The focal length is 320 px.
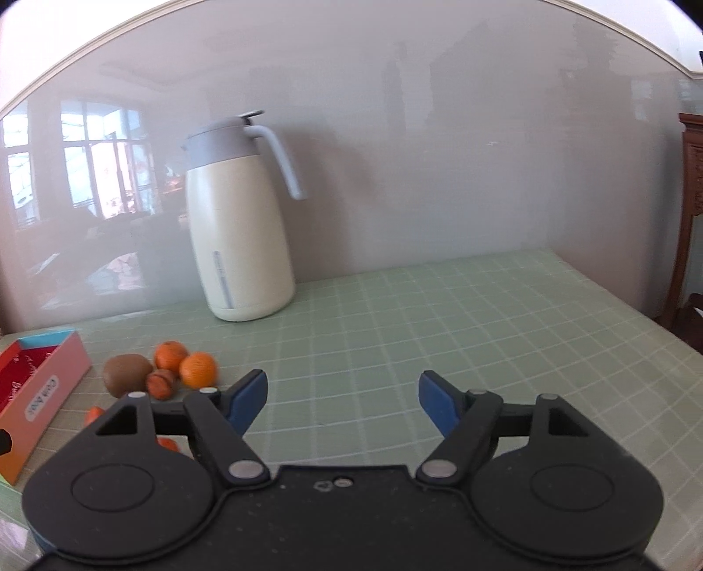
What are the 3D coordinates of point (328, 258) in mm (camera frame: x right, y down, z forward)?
(-25, -67, 539)

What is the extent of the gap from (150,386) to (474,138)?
576 millimetres

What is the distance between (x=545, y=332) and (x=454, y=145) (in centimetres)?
33.5

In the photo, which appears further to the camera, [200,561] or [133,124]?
[133,124]

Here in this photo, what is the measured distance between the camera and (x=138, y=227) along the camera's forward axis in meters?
0.496

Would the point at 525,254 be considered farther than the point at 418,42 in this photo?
Yes

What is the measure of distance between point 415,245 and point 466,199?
0.396 ft

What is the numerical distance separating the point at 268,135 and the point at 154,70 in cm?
30.3

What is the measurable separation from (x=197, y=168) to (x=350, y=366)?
304 millimetres

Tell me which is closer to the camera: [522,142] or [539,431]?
[539,431]

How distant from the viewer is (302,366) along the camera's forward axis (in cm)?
32.4

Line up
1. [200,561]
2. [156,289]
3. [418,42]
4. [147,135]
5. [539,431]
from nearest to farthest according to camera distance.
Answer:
[200,561] < [539,431] < [418,42] < [147,135] < [156,289]

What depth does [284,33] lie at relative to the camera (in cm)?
38.7

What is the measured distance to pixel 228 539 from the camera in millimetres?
38

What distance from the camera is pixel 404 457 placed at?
20.8 cm

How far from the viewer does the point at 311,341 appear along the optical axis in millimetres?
366

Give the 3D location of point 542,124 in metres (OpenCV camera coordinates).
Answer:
(0.365, -0.320, 0.457)

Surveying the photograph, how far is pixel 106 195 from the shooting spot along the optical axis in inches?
18.36

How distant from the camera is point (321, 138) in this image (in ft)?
1.521

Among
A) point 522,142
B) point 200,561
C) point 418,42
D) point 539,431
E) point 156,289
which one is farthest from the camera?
point 156,289

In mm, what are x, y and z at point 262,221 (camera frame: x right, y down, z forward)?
(-101, -97, 395)

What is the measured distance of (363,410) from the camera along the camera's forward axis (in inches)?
10.20

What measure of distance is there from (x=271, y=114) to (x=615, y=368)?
1.819 ft
